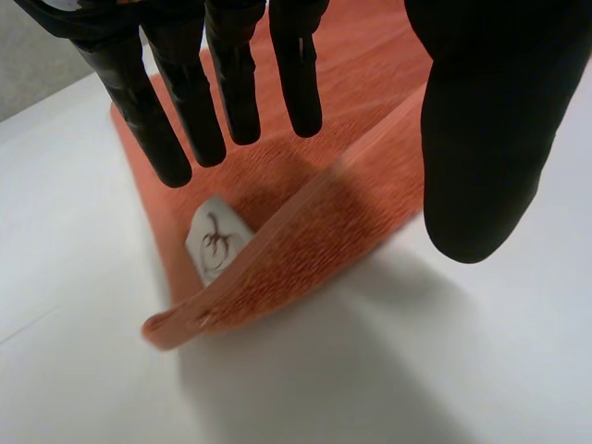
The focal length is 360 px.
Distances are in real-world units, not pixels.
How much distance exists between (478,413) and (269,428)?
0.238ft

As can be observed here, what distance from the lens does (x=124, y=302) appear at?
18.6 cm

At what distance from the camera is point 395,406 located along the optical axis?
12.7 centimetres

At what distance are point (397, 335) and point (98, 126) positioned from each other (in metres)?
0.379

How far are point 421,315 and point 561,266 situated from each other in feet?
0.194

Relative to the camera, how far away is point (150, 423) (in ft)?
0.473

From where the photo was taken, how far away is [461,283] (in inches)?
5.86

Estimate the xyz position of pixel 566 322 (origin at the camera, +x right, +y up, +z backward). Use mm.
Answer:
(98, -35, -131)

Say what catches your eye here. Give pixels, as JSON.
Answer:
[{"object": "white label", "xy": [215, 242]}]

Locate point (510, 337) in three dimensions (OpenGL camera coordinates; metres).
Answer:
(0.078, -0.041, -0.133)

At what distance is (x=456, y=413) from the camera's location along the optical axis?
122 mm

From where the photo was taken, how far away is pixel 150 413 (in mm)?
147

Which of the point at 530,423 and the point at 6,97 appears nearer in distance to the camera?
the point at 530,423

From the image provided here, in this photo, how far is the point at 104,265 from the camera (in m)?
0.209

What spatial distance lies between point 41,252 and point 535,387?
0.911 feet

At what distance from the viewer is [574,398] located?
11.7 centimetres

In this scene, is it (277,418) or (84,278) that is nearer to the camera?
(277,418)

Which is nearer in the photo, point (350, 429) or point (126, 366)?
point (350, 429)
